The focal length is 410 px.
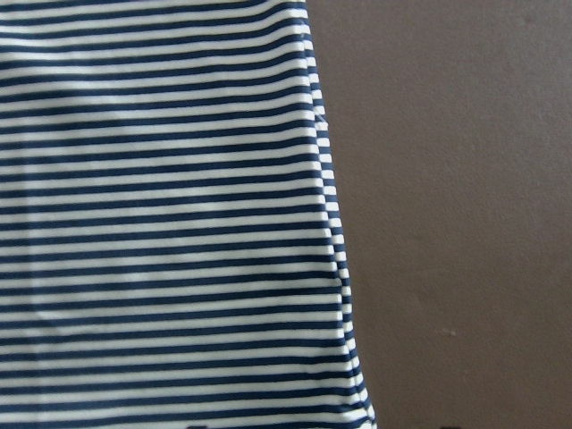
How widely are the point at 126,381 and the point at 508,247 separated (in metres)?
0.161

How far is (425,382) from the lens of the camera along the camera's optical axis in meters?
0.164

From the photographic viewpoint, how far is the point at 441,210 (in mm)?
168

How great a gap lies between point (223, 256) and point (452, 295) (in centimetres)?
9.3

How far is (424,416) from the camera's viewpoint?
0.162 meters

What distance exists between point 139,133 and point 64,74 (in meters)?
0.041

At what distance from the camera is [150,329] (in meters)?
0.163

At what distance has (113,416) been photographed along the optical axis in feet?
0.524

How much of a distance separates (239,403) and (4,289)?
10.4 centimetres

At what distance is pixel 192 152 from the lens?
168 millimetres

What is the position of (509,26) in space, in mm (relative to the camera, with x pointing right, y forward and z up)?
(93, 171, 78)

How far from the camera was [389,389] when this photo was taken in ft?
0.535

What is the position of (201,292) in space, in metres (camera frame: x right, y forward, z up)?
(-0.034, 0.163, -0.031)

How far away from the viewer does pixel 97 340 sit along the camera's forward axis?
16.3 centimetres

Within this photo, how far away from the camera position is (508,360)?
0.540ft

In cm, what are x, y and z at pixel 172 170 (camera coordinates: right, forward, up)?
(-4.6, 16.7, 1.7)

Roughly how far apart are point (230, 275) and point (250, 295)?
11 mm

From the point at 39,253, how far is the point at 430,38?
182 mm
